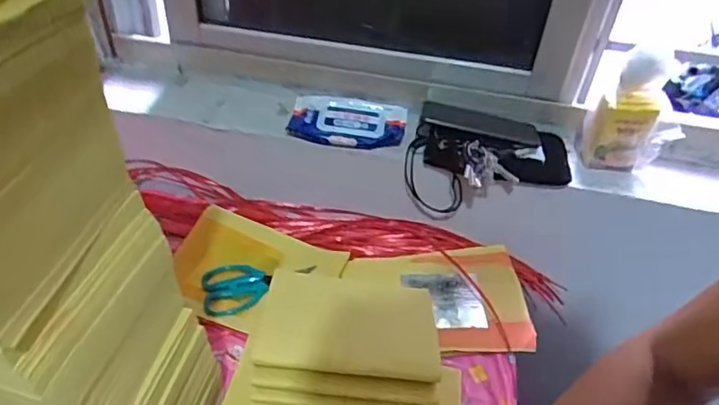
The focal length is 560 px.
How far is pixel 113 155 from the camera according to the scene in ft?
1.36

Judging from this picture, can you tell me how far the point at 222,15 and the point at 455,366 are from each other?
26.22 inches

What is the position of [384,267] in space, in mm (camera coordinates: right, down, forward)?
(36, 92, 796)

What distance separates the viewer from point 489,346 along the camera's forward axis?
70.8cm

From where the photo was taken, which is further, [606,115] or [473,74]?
[473,74]

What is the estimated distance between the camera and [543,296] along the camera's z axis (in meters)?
0.84

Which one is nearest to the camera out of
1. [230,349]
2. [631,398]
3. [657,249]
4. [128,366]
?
[631,398]

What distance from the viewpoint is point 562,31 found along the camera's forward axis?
0.73m

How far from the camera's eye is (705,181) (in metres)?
0.77

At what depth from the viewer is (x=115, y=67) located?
37.38 inches

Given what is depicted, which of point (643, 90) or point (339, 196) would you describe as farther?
point (339, 196)

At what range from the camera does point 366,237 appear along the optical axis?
0.83m

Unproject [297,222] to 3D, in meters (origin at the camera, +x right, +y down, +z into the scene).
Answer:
(-0.096, 0.031, 0.868)

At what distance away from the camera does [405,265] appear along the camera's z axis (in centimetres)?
80.1

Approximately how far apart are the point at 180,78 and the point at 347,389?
2.215 ft

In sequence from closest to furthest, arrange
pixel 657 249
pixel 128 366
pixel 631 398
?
pixel 631 398, pixel 128 366, pixel 657 249

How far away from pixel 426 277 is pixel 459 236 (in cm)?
9.3

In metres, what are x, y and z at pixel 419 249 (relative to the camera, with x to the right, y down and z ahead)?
(0.088, 0.070, 0.816)

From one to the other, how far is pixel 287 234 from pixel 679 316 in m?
0.57

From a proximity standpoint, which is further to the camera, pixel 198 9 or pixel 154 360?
pixel 198 9

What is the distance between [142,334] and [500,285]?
0.48 m

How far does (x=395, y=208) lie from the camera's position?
2.821ft

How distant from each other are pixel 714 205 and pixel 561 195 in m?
0.23
